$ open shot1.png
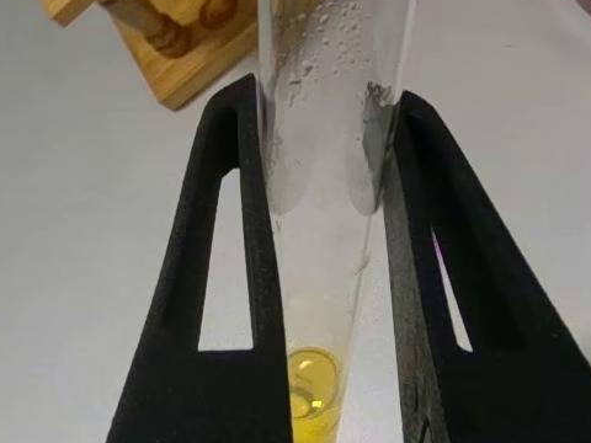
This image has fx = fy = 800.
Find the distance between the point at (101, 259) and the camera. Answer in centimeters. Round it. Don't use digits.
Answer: thirty-five centimetres
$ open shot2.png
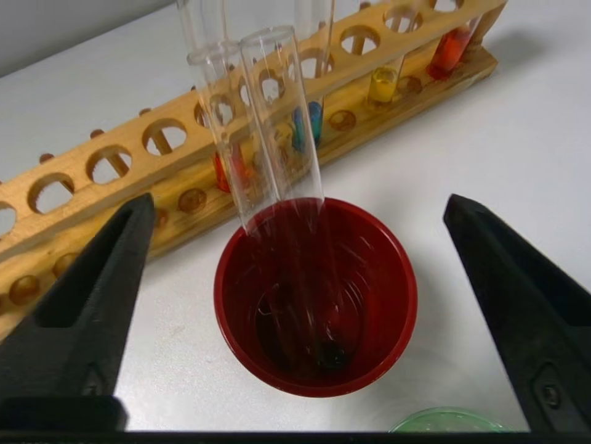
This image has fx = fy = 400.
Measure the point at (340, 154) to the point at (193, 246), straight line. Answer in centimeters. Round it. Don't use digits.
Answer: twelve centimetres
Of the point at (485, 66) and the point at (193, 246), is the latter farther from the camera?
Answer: no
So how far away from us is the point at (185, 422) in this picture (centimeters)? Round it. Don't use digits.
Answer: twenty-two centimetres
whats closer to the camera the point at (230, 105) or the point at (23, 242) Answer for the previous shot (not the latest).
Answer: the point at (230, 105)
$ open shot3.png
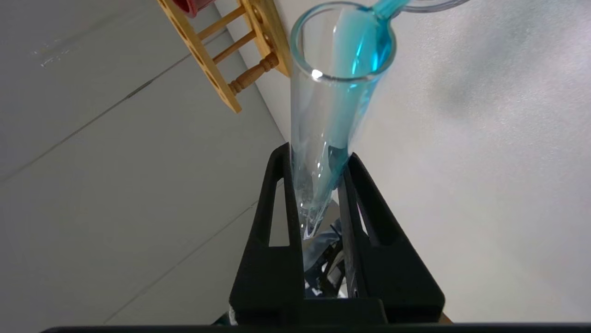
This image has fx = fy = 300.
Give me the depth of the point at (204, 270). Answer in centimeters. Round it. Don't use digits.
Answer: eighty-one centimetres
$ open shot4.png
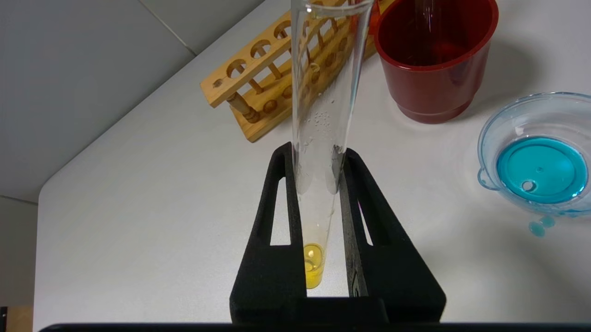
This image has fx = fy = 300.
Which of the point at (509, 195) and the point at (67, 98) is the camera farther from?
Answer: the point at (67, 98)
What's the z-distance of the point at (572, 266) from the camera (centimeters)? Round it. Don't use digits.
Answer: twenty centimetres
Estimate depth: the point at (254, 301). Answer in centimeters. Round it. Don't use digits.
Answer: seven centimetres
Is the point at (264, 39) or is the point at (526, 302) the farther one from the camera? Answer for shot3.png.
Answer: the point at (264, 39)
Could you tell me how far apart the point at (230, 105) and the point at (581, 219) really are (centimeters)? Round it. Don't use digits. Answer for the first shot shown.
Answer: eighteen centimetres
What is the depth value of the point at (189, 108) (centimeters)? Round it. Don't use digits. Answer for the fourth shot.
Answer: forty-four centimetres
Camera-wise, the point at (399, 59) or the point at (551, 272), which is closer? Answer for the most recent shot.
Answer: the point at (551, 272)
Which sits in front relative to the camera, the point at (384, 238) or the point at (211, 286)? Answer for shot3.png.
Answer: the point at (384, 238)
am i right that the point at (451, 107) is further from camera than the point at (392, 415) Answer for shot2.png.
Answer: yes
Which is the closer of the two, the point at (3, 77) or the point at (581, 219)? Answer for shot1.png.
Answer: the point at (581, 219)
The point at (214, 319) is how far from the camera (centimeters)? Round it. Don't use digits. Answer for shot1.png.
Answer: thirty-one centimetres
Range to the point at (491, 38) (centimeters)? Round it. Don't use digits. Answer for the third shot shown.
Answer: thirteen centimetres
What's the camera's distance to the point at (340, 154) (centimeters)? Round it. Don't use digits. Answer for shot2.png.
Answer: twenty-nine centimetres
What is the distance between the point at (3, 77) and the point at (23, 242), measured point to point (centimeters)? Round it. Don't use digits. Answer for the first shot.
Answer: ten centimetres
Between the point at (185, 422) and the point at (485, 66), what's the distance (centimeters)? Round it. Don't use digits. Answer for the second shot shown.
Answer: thirty-two centimetres
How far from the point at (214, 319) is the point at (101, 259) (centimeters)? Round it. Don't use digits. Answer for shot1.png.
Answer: seven centimetres
